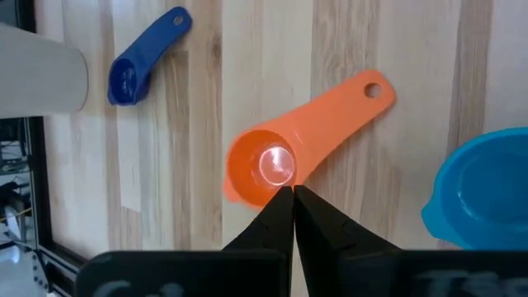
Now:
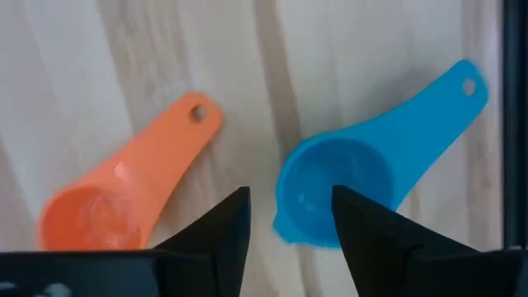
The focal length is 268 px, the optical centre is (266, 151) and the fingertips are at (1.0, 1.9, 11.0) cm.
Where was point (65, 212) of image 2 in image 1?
[247, 148]
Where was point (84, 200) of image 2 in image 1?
[260, 142]
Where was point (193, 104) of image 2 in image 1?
[370, 80]
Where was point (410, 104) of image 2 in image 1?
out of view
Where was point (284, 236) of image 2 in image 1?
[428, 228]
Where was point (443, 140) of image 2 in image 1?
out of view
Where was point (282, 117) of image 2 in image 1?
[462, 109]
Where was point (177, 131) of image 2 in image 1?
[350, 101]
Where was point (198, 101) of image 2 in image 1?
[375, 79]
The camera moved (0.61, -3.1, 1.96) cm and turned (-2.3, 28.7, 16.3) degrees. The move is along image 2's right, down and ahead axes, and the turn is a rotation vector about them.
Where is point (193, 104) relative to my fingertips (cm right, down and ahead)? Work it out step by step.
In image 1: (370, 80)
Lens distortion: small
With the camera's turn undone = (370, 80) rotated by (2.3, -28.7, -16.3) degrees = (208, 65)
Disparity in y = 65 - 104 = -39 px
Pixels from centre = 65 - 151 = -86 px
Depth = (focal length * move down - pixels from centre * move ahead) / disparity = (268 * (-3.1) - (-86) * 1.96) / (-39) = (-830.8 - (-168.56)) / (-39) = -662.24 / (-39) = 17.0 cm
Right of the camera = (x - centre x) * depth / focal length = (193 - 266) * 17.0 / 268 = -4.6 cm
Down from the camera = (y - centre y) * depth / focal length = (104 - 151) * 17.0 / 268 = -3.0 cm
Offset = (right, down, depth) - fingertips = (-4.6, -3.0, 17.0) - (1.0, 1.9, 11.0) = (-5.6, -4.9, 6.0) cm
Between the fingers? no
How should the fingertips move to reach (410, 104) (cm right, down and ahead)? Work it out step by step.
In image 1: out of view, so can't triangulate
Depth ~ 14.8 cm
Right of the camera = (x - centre x) * depth / focal length = (410 - 266) * 14.8 / 268 = 8.0 cm
Down from the camera = (y - centre y) * depth / focal length = (104 - 151) * 14.8 / 268 = -2.6 cm
Offset = (right, down, depth) - fingertips = (8.0, -2.6, 14.8) - (1.0, 1.9, 11.0) = (7.0, -4.5, 3.8) cm
Between the fingers? no
